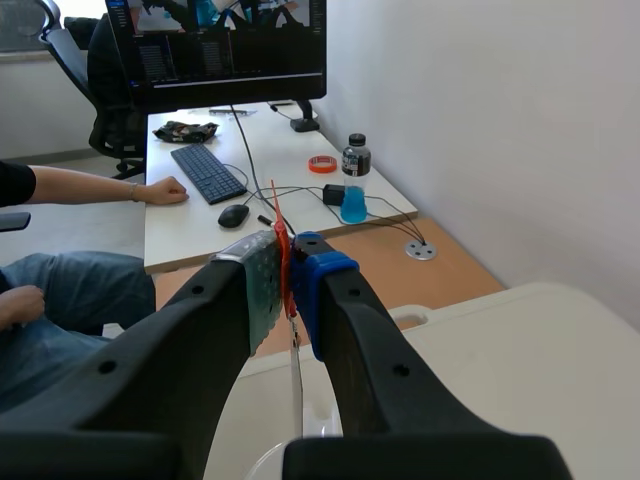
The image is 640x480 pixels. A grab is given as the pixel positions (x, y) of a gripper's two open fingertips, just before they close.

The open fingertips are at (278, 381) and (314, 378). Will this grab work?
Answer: Yes

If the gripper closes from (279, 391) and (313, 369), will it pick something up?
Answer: Yes

